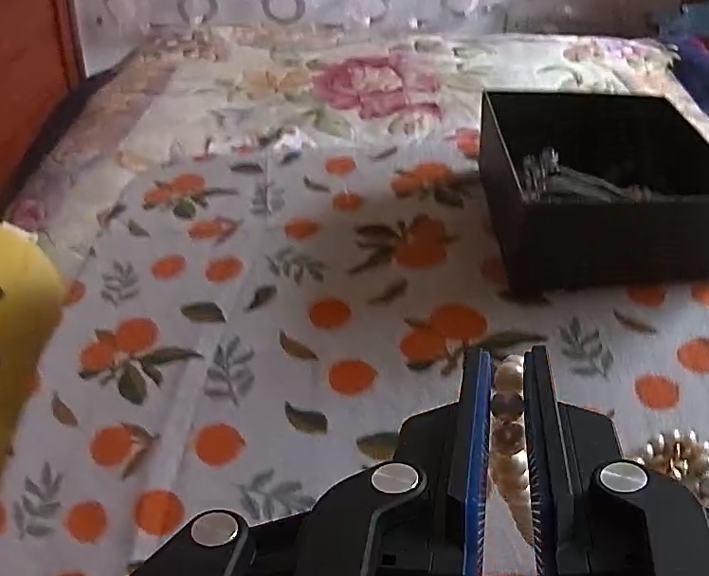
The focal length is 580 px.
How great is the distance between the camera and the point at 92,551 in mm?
201

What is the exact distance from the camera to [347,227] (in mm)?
342

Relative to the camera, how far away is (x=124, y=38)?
6.613 ft

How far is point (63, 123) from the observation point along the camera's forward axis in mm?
1015

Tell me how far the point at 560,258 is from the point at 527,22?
81.92 inches

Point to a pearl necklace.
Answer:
(508, 427)

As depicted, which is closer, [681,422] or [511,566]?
[511,566]

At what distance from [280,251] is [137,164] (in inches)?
24.61

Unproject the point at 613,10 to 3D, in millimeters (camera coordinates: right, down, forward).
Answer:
(978, -1090, 1933)

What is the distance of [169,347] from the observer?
28.1cm

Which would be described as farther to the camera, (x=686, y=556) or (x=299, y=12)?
(x=299, y=12)

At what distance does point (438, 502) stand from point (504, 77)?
4.014ft

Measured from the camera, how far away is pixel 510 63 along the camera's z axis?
3.981 ft

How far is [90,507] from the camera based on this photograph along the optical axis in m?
0.216

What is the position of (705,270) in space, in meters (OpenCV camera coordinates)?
(0.190, -0.006, 0.277)

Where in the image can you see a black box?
[612, 181]

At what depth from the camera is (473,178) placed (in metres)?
0.373

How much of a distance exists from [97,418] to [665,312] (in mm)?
285

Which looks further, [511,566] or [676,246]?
[676,246]
